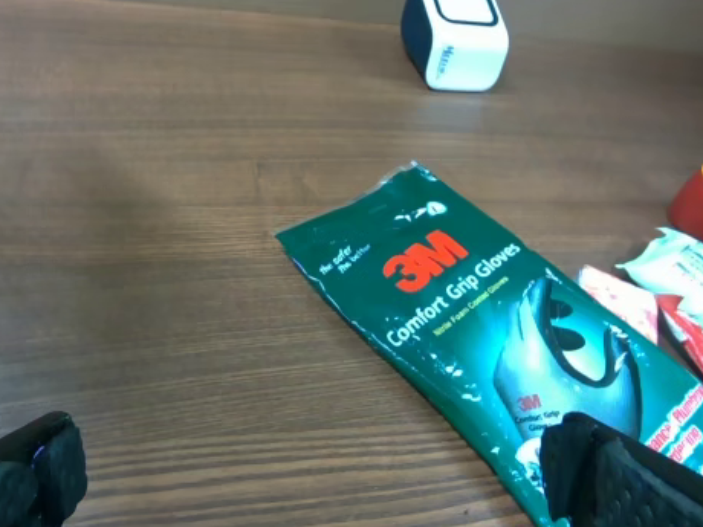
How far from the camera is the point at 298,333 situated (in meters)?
0.30

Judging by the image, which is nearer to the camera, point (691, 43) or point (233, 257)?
point (233, 257)

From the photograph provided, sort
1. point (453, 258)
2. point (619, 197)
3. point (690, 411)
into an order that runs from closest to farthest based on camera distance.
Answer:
point (690, 411) → point (453, 258) → point (619, 197)

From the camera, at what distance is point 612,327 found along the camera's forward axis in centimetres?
30.2

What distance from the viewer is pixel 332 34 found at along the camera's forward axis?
22.76 inches

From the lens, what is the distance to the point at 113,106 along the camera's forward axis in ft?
1.33

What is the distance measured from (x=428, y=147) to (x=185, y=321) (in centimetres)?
27.9

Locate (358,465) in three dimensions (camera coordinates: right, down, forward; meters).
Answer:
(0.003, 0.103, 0.254)

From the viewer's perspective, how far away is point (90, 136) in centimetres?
37.6

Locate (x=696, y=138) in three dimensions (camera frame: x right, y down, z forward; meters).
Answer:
(0.393, -0.143, 0.586)

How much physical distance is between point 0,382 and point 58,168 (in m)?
0.17

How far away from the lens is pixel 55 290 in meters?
0.28

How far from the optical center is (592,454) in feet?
0.28

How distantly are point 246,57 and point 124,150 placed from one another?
19.4cm

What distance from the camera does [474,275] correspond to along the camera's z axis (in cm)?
31.8

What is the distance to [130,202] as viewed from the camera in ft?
1.11

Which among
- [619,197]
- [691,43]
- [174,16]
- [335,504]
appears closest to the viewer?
[335,504]

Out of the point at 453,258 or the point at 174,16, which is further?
the point at 174,16

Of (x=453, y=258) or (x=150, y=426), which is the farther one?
(x=453, y=258)

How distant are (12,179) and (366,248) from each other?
0.25 m

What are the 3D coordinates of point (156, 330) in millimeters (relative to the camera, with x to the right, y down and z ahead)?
(-112, 39, 278)

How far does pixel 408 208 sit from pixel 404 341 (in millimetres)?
106

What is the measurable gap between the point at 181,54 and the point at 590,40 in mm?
577
